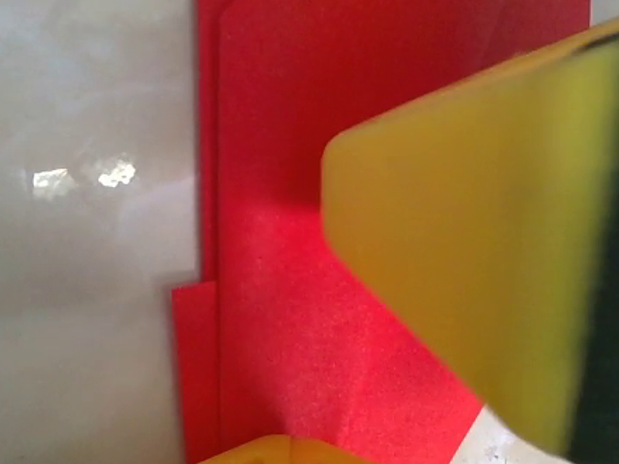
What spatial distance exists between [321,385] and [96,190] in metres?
0.05

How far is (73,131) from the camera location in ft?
0.23

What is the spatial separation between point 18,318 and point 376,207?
0.05 metres

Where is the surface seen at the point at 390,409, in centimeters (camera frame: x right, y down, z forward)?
(1.5, 3.4, 10.4)

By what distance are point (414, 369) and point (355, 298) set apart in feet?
0.07

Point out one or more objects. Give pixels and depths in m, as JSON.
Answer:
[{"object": "paper", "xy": [275, 203], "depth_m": 0.085}]

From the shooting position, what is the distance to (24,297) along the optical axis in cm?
6.7

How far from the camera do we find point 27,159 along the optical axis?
66 millimetres

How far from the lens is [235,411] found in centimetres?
8.5

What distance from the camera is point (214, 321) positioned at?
0.267ft

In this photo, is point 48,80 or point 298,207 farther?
point 298,207

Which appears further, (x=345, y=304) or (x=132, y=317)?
(x=345, y=304)

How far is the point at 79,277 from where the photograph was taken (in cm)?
7.1

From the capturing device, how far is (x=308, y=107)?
0.285 feet

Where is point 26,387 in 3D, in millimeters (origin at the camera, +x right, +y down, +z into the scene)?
(-36, 20, 68)

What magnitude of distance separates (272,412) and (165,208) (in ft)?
0.12

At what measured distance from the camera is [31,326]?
0.221 ft
